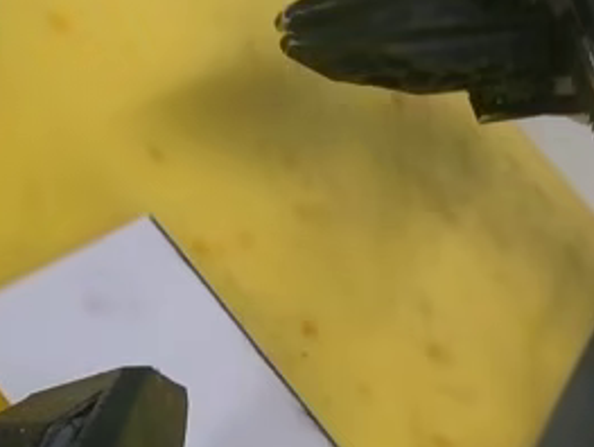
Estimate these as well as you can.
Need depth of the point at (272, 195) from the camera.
The depth is 27.1 cm.
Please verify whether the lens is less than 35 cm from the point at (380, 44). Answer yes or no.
Yes
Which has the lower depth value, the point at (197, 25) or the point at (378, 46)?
It's the point at (378, 46).
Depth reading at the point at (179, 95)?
I'd estimate 26.8 cm.
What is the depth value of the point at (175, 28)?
It's 28.7 cm away.
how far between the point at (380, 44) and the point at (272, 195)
That's roughly 6.8 cm.
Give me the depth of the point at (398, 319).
Around 28.1 cm.
